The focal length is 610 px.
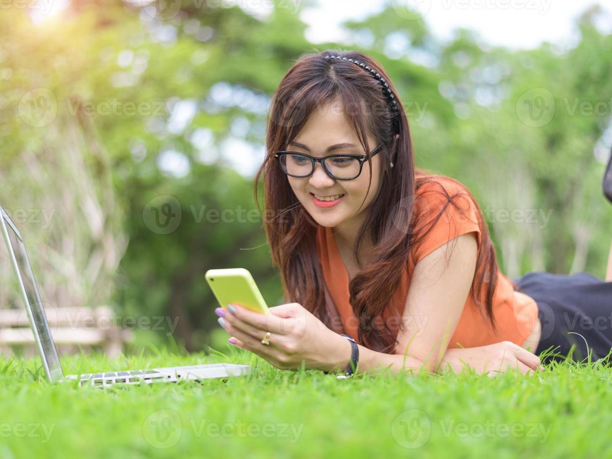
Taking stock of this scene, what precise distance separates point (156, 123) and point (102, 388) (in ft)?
41.8

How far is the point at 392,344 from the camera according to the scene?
8.77ft

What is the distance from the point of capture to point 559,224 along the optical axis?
23.2 meters

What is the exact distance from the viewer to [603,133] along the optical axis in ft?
63.0

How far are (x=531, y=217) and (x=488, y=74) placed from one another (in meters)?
5.85

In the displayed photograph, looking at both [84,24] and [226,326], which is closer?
[226,326]

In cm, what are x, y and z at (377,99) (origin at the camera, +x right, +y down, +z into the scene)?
(30, -55, 261)

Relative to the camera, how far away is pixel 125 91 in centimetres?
1221

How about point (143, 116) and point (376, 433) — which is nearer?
point (376, 433)

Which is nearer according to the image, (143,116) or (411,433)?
(411,433)

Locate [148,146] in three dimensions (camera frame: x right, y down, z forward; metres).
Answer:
(-3.57, -1.88, 14.02)

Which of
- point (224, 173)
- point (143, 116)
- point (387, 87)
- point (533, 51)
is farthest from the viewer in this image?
point (533, 51)

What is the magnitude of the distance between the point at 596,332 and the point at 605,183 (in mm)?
1037

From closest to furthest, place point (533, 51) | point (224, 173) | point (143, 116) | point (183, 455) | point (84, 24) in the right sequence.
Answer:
point (183, 455)
point (84, 24)
point (143, 116)
point (224, 173)
point (533, 51)

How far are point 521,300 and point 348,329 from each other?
981 millimetres

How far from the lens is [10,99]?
276 inches

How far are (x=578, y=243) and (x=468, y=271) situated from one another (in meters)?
20.6

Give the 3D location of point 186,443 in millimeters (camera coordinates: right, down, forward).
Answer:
(-265, 472, 1361)

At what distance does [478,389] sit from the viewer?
1869 millimetres

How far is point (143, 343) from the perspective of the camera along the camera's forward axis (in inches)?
547

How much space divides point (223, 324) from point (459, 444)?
1.00 meters

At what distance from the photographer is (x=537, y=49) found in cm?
2201

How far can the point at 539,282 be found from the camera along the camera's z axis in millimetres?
3640
